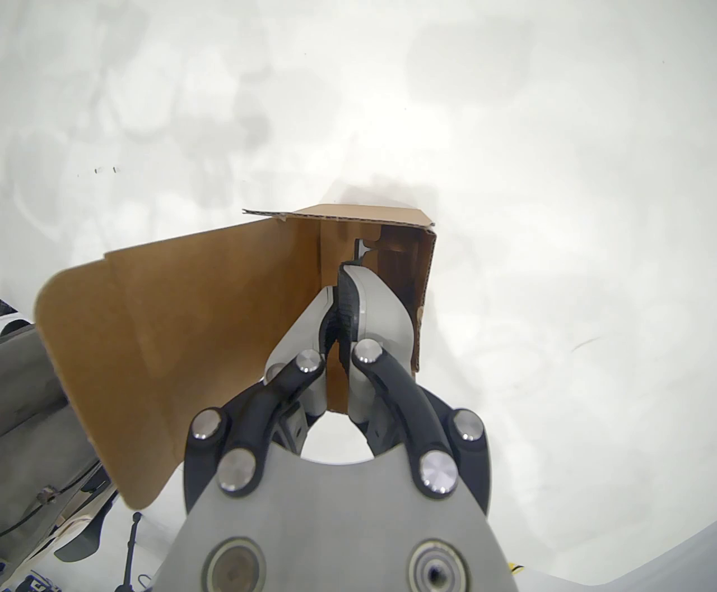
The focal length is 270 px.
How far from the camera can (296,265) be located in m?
0.160

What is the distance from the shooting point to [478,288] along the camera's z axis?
20.7 cm

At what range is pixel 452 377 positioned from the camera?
0.240 metres

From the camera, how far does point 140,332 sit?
76mm

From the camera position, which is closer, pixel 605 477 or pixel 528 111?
pixel 528 111

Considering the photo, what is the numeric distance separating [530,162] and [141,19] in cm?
30.4

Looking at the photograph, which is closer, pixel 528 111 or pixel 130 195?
pixel 528 111

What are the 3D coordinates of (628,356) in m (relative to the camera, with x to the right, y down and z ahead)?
(0.236, 0.056, 0.199)

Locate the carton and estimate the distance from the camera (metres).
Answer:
(185, 324), 0.090 metres

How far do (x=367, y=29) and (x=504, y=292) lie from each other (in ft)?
0.679

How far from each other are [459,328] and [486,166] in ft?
0.412

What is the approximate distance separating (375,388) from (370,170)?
0.537 feet

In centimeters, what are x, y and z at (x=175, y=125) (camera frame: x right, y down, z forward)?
(-13.4, -13.0, 20.8)

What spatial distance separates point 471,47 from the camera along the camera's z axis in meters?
0.154

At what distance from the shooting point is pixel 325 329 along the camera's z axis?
0.098 m

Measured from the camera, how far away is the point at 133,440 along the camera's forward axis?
0.077 meters

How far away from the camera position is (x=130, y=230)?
0.825 ft

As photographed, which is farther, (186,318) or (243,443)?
(186,318)
